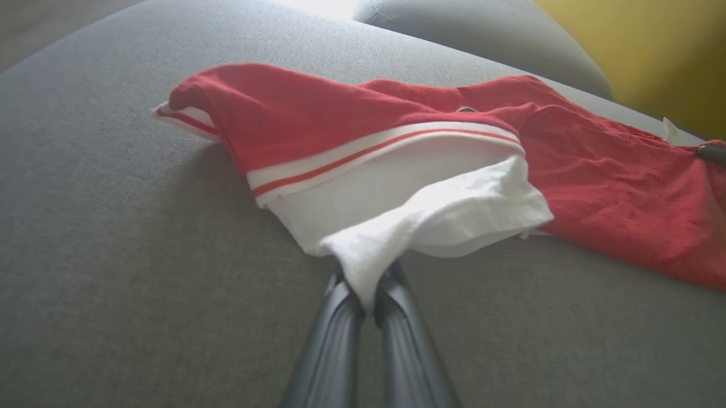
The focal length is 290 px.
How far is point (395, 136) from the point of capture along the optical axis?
157 millimetres

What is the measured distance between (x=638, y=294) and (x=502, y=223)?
0.364ft

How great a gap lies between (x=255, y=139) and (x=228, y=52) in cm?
13.8

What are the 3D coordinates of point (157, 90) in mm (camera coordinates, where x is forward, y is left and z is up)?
(186, 132, 73)

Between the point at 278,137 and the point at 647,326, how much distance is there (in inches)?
8.98

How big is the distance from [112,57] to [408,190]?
0.234 m

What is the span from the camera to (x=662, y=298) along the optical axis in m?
0.165

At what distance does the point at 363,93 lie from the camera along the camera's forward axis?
0.164 metres

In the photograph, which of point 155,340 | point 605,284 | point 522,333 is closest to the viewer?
point 155,340

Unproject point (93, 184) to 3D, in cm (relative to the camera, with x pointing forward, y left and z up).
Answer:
(13.6, 12.9, 0.9)

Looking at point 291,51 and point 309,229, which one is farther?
point 291,51

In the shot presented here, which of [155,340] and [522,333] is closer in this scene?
[155,340]

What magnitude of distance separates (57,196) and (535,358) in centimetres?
23.7

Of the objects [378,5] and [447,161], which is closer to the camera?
[447,161]

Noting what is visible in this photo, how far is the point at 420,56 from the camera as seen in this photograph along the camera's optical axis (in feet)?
0.981

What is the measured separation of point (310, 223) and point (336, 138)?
48 mm

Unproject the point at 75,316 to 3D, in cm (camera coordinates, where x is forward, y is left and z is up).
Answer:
(10.5, 10.9, -4.3)

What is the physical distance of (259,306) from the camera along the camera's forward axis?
0.120 m

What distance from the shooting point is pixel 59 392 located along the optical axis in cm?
9.2

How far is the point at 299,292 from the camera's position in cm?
12.6

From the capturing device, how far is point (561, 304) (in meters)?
0.149

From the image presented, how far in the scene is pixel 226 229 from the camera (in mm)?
136

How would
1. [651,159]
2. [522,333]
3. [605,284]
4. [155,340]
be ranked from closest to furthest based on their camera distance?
1. [155,340]
2. [522,333]
3. [605,284]
4. [651,159]
